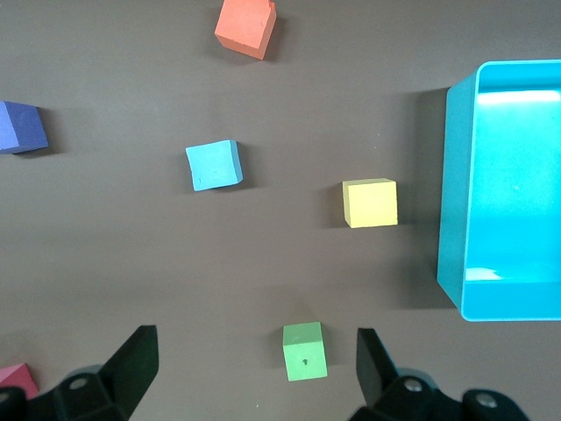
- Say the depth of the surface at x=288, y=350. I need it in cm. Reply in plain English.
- The surface at x=288, y=350 sits 51 cm from the camera.
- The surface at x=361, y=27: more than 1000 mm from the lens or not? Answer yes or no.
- no
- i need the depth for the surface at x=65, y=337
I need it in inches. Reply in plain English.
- The estimated depth of the surface at x=65, y=337 from the camera is 23 in.
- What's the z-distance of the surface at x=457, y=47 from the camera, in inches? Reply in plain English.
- From the lens, the surface at x=457, y=47 is about 19 in away.
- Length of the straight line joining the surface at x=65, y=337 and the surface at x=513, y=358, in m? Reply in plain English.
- A string stretched from the surface at x=65, y=337 to the surface at x=513, y=358 would measure 0.76 m.
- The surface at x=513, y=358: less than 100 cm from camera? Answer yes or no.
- yes
